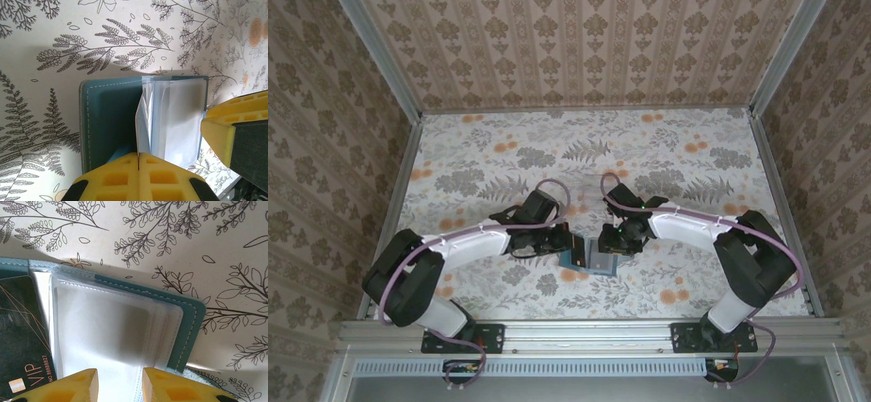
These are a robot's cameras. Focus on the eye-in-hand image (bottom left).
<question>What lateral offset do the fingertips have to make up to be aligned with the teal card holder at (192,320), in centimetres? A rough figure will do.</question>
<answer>right 4 cm</answer>
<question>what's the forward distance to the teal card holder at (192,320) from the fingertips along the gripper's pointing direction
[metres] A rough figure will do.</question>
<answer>0.01 m</answer>
